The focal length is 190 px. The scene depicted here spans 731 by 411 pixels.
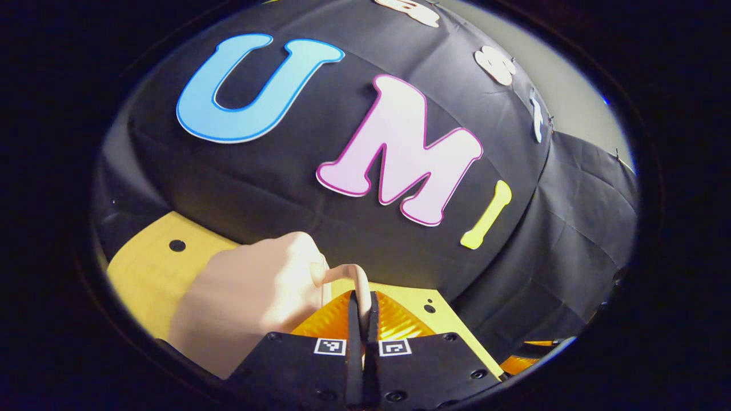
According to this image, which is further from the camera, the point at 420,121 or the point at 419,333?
the point at 420,121

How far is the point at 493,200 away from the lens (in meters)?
0.540

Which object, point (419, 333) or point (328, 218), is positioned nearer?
point (419, 333)

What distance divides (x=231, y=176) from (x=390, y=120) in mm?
353

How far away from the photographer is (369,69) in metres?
0.268

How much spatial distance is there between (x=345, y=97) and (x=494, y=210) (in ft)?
2.050

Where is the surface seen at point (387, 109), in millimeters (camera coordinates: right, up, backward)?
(36, 227, -318)

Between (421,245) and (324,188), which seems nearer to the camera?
(324,188)

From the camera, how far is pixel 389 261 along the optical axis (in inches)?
20.73

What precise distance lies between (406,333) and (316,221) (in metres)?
0.365

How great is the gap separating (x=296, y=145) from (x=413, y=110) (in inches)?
9.93

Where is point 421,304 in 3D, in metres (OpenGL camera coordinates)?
(0.201, -0.415, -0.604)

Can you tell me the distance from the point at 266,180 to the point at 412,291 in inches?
26.35

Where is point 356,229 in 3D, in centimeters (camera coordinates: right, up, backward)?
(-3.1, -5.5, -44.4)

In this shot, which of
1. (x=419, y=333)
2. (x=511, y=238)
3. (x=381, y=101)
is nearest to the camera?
(x=419, y=333)

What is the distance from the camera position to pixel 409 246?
51.5 cm

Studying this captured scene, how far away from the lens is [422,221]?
1.570ft

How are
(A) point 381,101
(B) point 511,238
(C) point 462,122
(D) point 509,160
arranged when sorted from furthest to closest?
(B) point 511,238 → (D) point 509,160 → (C) point 462,122 → (A) point 381,101

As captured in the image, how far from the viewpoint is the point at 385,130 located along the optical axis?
33.9cm

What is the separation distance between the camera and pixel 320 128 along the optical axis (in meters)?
0.307

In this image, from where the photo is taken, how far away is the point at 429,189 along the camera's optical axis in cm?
43.5

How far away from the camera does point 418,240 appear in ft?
1.689

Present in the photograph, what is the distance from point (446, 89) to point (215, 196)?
0.625 metres
